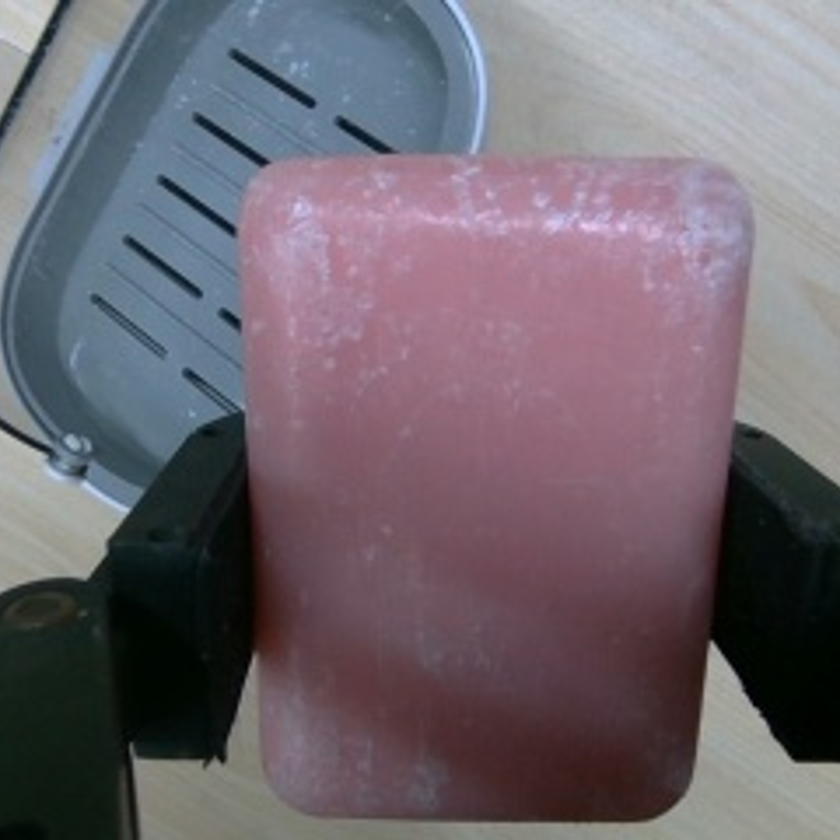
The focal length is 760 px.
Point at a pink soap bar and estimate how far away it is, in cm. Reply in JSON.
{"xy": [495, 302], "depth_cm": 6.4}
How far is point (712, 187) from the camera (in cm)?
6.4
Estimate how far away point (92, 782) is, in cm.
4.8
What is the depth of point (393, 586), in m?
0.070
